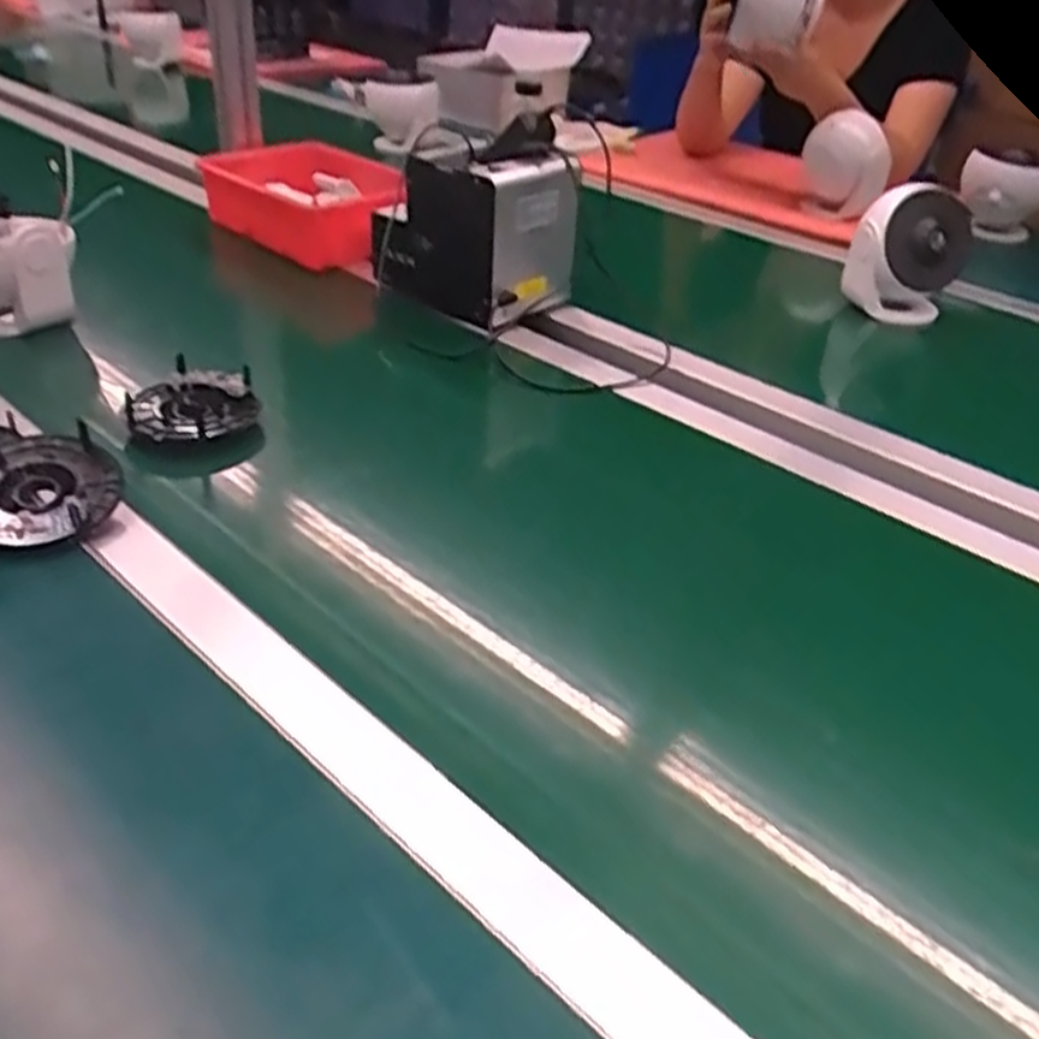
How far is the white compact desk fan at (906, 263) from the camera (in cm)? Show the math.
Edges: (943, 186), (870, 317)
Physical size: about 16.3 cm
Size in pixels = sqrt((943 - 870)^2 + (317 - 186)^2) = 150 px
Focal length: about 960 px
Distance from the camera = focal length * physical size / size in pixels = 960 * 16.3 / 150 = 104.3 cm
